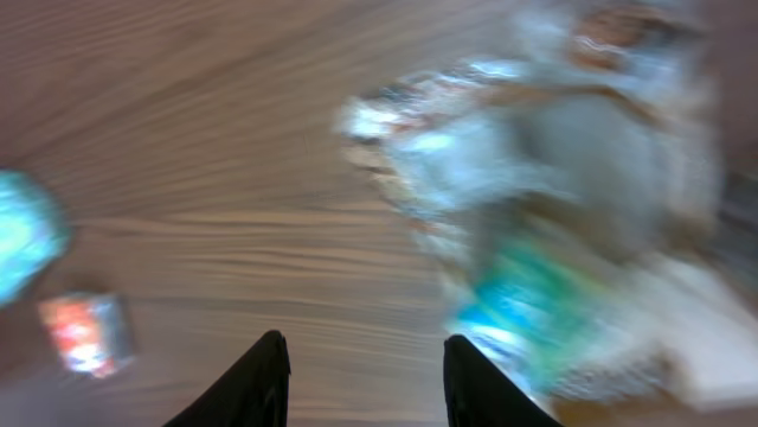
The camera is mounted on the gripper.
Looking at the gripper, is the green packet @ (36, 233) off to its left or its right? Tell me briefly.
Relative to the gripper, the green packet @ (36, 233) is on the left.
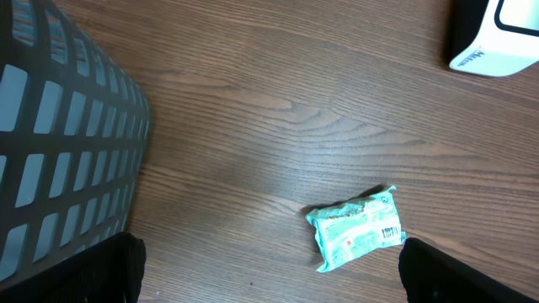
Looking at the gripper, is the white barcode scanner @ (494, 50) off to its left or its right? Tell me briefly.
Relative to the gripper, the white barcode scanner @ (494, 50) is on the right.
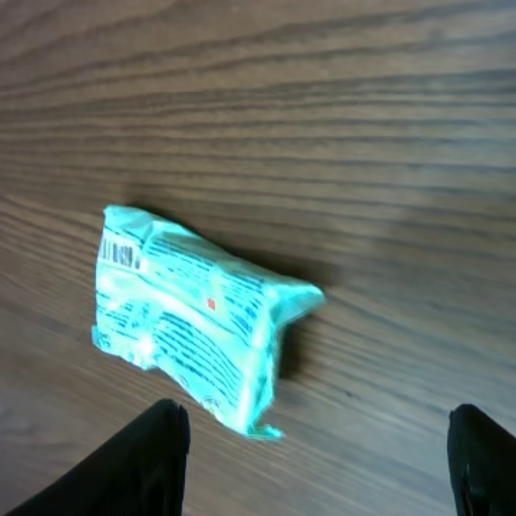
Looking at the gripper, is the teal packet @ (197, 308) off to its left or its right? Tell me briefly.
Relative to the gripper, the teal packet @ (197, 308) is on the left.
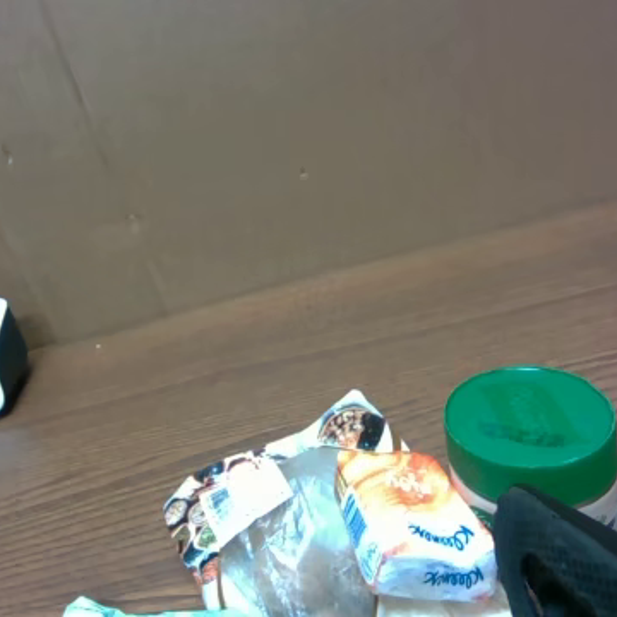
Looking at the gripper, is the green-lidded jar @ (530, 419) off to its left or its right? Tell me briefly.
Relative to the gripper, the green-lidded jar @ (530, 419) is on the right.
